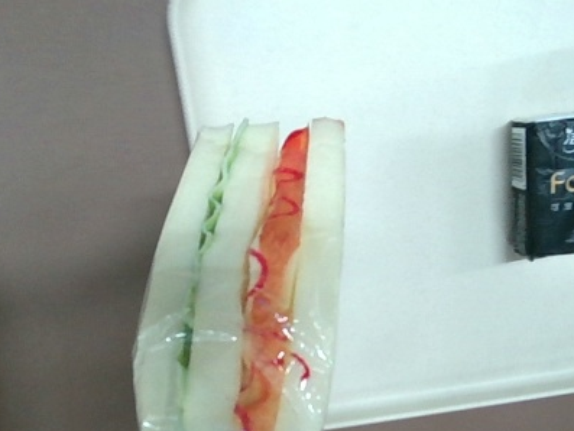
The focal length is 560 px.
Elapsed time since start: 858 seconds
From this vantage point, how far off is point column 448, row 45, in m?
0.302
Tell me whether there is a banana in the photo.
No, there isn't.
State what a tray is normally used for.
It is normally used for holding or carrying items.
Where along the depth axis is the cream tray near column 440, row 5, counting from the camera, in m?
0.298
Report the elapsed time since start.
The elapsed time since start is 858 seconds.
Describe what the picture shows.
A clear-wrapped sandwich with green and orange-red fillings sits over the edge of a white tray, with a small black packet on the right and a grey-brown surface around it.
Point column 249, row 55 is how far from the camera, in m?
0.300
